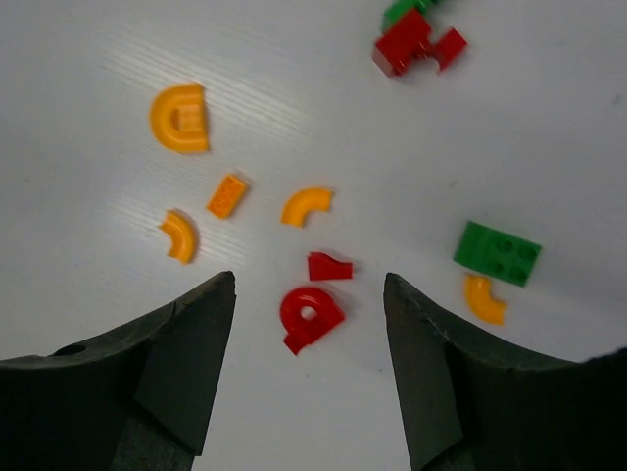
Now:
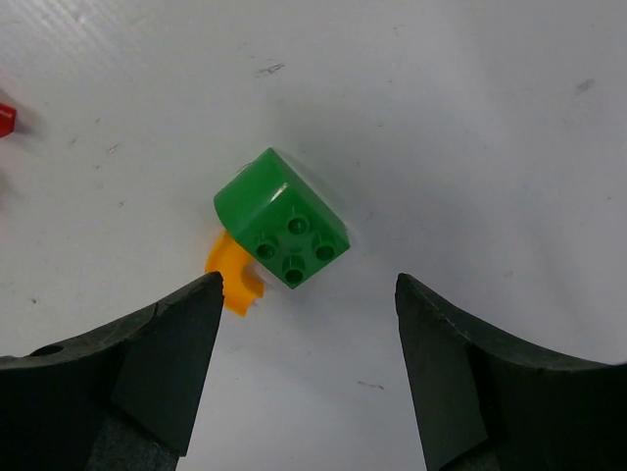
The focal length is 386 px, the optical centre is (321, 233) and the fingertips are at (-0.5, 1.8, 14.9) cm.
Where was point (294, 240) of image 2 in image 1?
[509, 256]
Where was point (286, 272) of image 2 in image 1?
[515, 276]
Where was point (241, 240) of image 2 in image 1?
[480, 270]
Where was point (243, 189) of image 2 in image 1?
[468, 244]
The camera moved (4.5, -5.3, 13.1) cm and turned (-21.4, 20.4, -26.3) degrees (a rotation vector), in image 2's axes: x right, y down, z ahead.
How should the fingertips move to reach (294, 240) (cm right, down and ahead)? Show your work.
Same point in image 1: (509, 256)
Lens distortion: small
Without the rotation = (509, 256) rotated by (21.4, -20.4, 26.3) degrees = (368, 163)
Shift in y = 163 − 240 = -77 px
Pixels from centre = 163 − 233 = -70 px
Depth = (focal length × move down − pixels from centre × move ahead) ÷ shift = (386 × (-5.3) − (-70) × 13.1) ÷ (-77) = (-2045.8 − (-917)) ÷ (-77) = -1128.8 ÷ (-77) = 14.7 cm
Right of the camera = (x − centre x) × depth ÷ focal length = (294 − 321) × 14.7 ÷ 386 = -1.0 cm
Down from the camera = (y − centre y) × depth ÷ focal length = (240 − 233) × 14.7 ÷ 386 = 0.3 cm
Offset = (right, down, depth) − fingertips = (-1.0, 0.3, 14.7) − (-0.5, 1.8, 14.9) = (-0.5, -1.5, -0.2) cm
Between the fingers? maybe
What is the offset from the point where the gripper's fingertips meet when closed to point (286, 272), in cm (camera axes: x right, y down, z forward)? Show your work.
Same point in image 1: (515, 276)
Lens distortion: small
Without the rotation = (515, 276) rotated by (21.4, -20.4, 26.3) degrees = (363, 181)
Shift in y = 181 − 272 = -91 px
Pixels from centre = 181 − 233 = -52 px
Depth = (focal length × move down − pixels from centre × move ahead) ÷ shift = (386 × (-5.3) − (-52) × 13.1) ÷ (-91) = (-2045.8 − (-681.2)) ÷ (-91) = -1364.6 ÷ (-91) = 15.0 cm
Right of the camera = (x − centre x) × depth ÷ focal length = (286 − 321) × 15.0 ÷ 386 = -1.4 cm
Down from the camera = (y − centre y) × depth ÷ focal length = (272 − 233) × 15.0 ÷ 386 = 1.5 cm
Offset = (right, down, depth) − fingertips = (-1.4, 1.5, 15.0) − (-0.5, 1.8, 14.9) = (-0.9, -0.3, 0.1) cm
Between the fingers? yes
